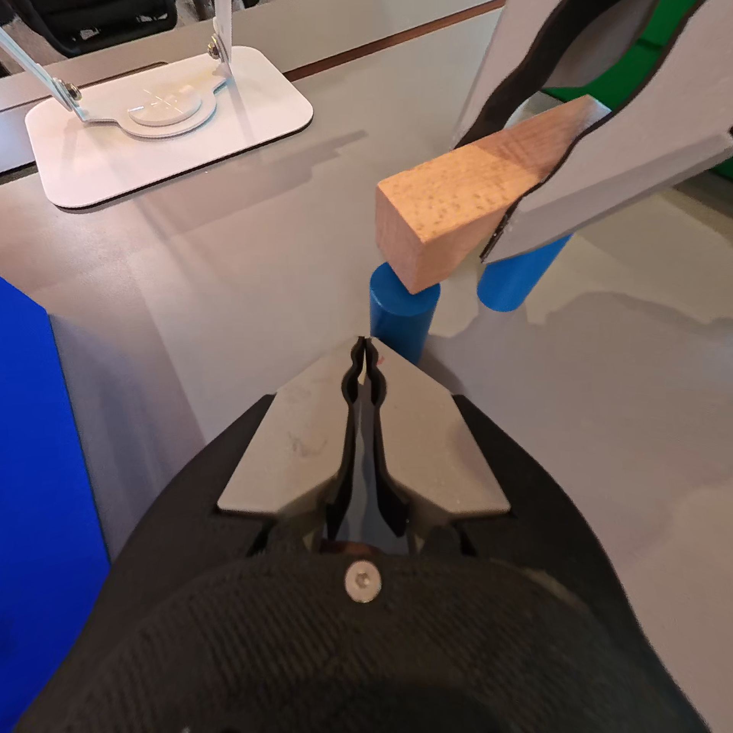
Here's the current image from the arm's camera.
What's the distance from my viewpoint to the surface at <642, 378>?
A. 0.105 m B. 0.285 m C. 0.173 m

C

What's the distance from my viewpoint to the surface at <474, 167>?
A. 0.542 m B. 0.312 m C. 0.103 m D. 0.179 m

C

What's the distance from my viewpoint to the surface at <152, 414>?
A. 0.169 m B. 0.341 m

A

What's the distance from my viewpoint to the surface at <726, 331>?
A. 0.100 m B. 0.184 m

B

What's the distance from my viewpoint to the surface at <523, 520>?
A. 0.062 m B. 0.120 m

A

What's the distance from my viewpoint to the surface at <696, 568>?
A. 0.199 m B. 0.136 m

B

